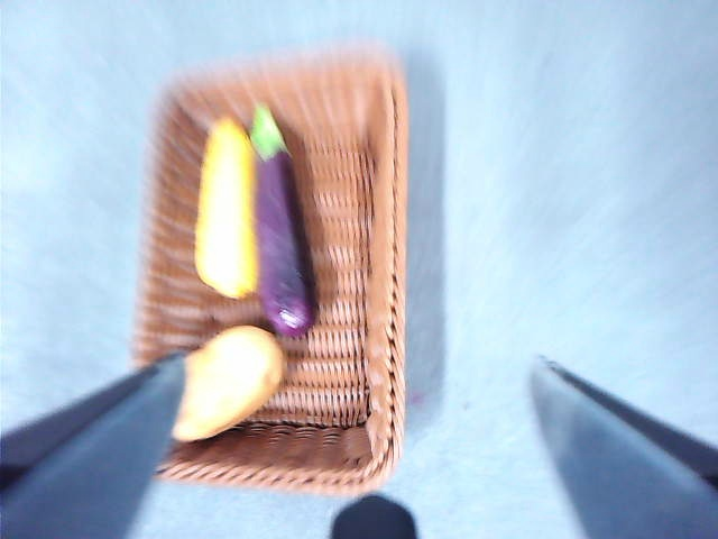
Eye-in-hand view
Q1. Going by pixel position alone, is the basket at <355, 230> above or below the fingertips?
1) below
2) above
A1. 2) above

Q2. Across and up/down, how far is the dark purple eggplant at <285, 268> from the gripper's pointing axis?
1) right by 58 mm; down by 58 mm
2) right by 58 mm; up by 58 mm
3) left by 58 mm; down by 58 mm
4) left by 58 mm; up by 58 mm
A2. 3) left by 58 mm; down by 58 mm

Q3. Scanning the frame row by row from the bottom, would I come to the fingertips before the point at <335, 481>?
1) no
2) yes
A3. 1) no

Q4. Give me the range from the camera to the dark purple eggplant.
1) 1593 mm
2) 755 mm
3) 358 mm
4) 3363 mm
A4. 3) 358 mm

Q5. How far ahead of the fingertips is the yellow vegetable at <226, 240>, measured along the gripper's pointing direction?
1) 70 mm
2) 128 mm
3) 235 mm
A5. 3) 235 mm

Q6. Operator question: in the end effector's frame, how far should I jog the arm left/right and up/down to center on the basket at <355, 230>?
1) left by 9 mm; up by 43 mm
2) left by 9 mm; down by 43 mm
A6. 2) left by 9 mm; down by 43 mm

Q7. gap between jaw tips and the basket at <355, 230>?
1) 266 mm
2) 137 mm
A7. 1) 266 mm

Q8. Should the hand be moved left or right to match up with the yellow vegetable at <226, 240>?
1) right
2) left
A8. 2) left

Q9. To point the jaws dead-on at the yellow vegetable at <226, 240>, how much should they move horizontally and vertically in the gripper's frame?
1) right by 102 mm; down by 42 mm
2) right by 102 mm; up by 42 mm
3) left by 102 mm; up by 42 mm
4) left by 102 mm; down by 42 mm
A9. 4) left by 102 mm; down by 42 mm

